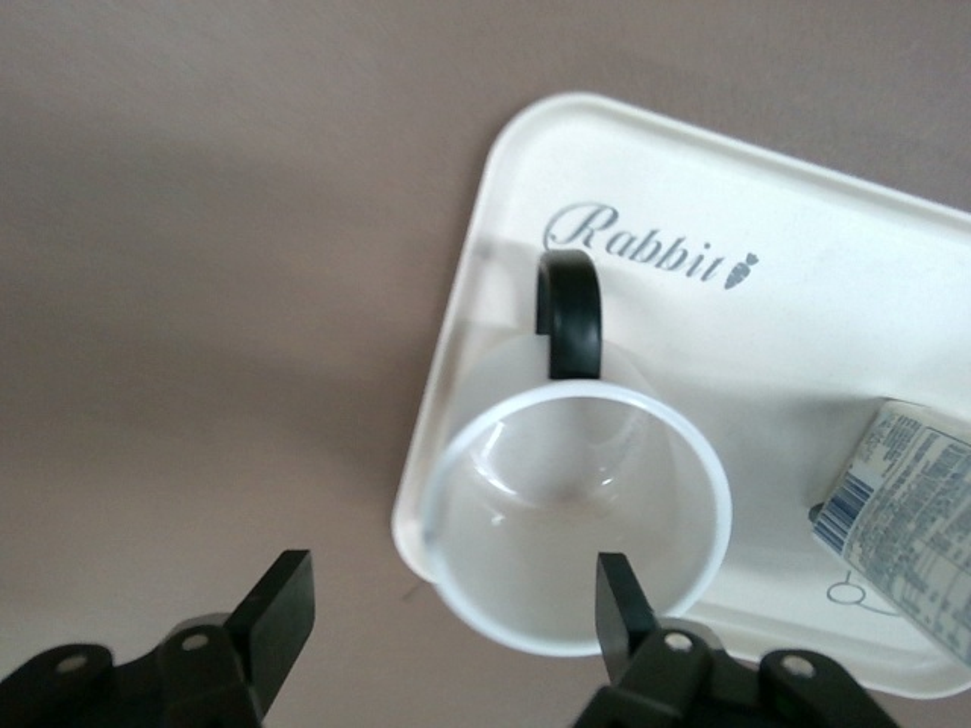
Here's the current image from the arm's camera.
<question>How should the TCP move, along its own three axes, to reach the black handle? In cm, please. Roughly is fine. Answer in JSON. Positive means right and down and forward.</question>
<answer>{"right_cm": 3, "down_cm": -8, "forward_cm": 2}</answer>
